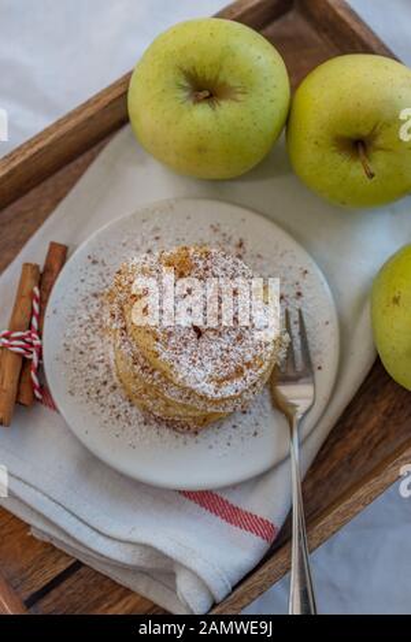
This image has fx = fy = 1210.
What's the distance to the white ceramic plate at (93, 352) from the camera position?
64.0 centimeters.
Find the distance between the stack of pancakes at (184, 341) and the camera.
59.5 centimeters or so.
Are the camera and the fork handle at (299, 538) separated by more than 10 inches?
Yep
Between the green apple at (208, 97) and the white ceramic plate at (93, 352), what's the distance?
14.6 centimeters or so.
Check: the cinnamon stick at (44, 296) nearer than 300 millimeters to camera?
Nope
